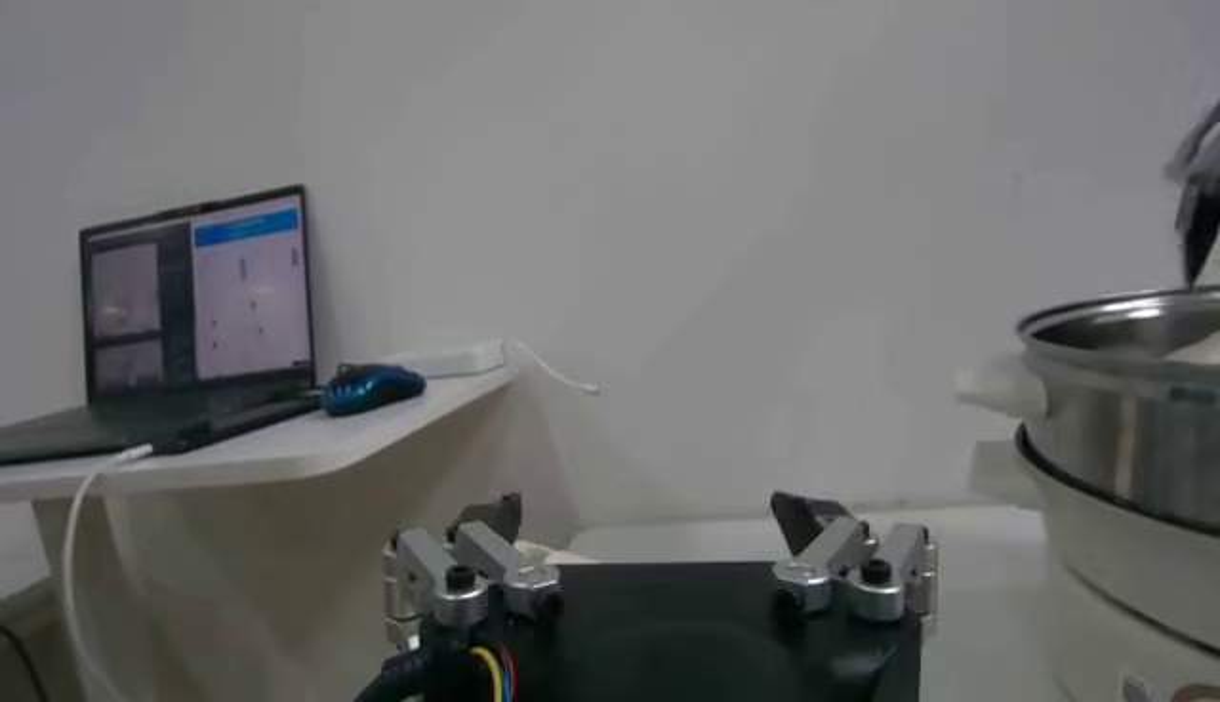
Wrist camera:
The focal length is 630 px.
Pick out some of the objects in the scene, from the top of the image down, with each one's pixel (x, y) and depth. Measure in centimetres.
1. black laptop: [197, 319]; 77.1 cm
2. white power strip: [485, 355]; 65.1 cm
3. blue computer mouse: [355, 388]; 52.0 cm
4. white electric steamer pot: [1116, 443]; 28.5 cm

